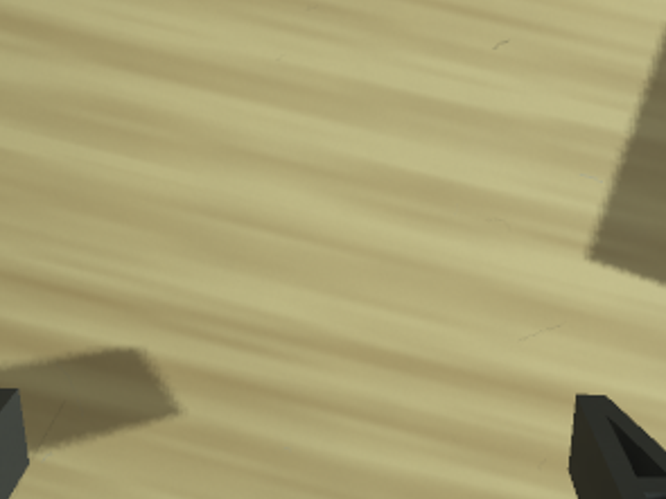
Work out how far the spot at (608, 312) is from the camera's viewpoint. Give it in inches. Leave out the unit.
6.4

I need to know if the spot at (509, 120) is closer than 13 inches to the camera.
Yes

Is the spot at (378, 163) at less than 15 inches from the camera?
Yes

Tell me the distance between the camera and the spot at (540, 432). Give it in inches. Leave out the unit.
6.5

